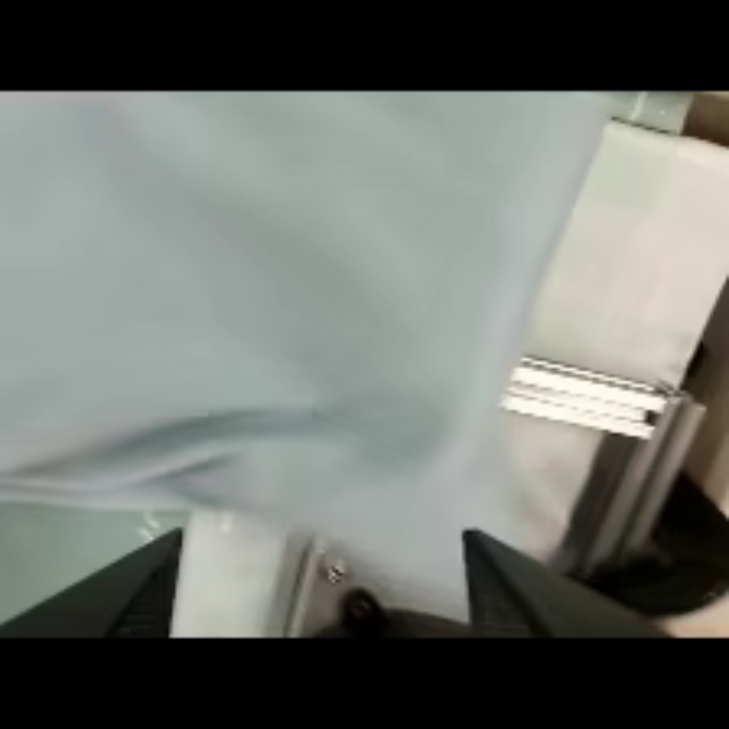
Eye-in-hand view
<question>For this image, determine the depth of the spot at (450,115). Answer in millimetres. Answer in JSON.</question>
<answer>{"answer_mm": 332}</answer>
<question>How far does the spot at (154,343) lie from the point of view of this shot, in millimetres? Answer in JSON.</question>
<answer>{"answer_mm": 360}</answer>
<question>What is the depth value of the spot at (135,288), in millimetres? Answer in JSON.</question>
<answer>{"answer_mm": 350}</answer>
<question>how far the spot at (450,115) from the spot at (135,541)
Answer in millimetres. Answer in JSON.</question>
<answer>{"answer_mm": 266}</answer>
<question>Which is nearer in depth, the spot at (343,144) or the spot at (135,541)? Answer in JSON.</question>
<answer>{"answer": "spot at (343,144)"}</answer>
